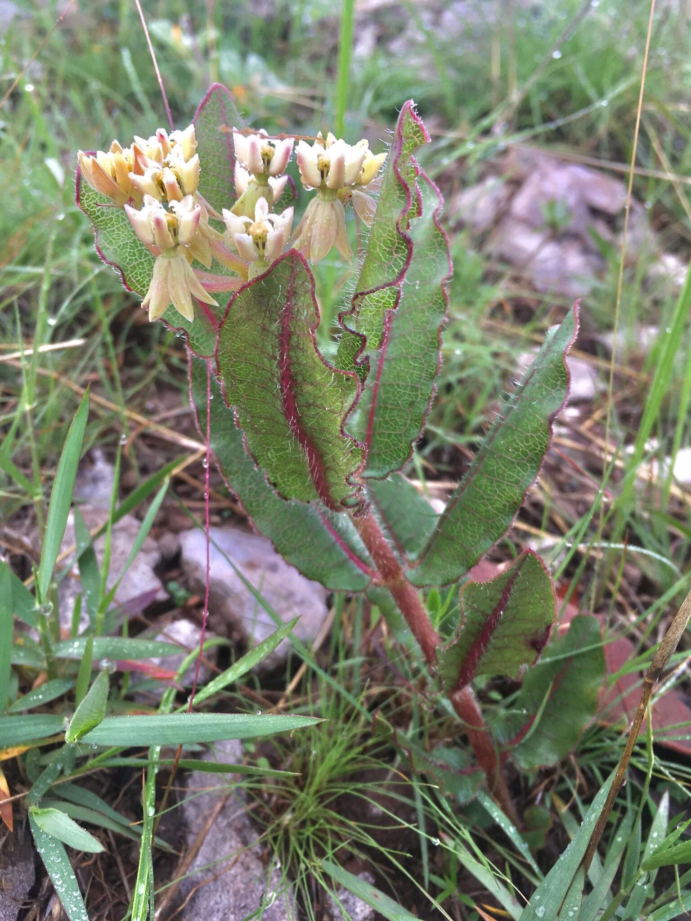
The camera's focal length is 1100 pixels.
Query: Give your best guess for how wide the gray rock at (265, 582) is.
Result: approximately 39 mm
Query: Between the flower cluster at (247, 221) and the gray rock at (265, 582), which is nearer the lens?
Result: the flower cluster
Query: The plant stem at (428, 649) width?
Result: approximately 7 mm
